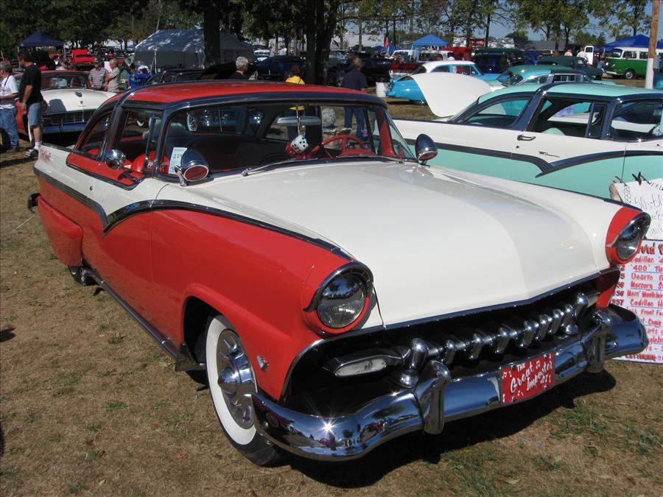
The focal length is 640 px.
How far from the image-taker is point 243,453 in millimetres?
2828

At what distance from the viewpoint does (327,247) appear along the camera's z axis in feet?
7.63

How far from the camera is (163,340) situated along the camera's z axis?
10.9ft

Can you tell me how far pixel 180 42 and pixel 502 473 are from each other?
2736 cm

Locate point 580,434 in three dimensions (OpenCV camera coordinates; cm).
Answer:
(121, 90, 311)

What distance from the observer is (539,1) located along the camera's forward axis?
38.8 m

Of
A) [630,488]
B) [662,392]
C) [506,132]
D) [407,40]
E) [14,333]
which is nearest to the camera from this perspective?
[630,488]

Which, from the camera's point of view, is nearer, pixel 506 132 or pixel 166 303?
pixel 166 303

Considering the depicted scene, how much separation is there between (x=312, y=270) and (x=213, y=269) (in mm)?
651

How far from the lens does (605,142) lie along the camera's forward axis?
18.2 feet

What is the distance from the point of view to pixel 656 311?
3.86 meters

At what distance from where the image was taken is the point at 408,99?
19.0 meters

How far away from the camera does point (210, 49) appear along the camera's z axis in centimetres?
2103

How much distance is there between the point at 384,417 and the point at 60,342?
2.72 meters

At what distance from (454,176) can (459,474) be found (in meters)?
1.74

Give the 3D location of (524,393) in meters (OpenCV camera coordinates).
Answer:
(0.80, 0.60, 2.65)

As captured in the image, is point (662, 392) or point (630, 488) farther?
point (662, 392)

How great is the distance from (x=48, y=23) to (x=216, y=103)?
185ft

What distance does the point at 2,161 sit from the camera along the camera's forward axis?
35.4 ft

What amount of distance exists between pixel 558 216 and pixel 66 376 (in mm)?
2871

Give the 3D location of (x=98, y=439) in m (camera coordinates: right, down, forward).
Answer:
(-1.14, 0.93, 3.11)

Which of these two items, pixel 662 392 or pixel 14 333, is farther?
pixel 14 333

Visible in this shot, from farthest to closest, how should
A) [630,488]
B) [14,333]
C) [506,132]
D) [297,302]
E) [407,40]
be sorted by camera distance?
1. [407,40]
2. [506,132]
3. [14,333]
4. [630,488]
5. [297,302]
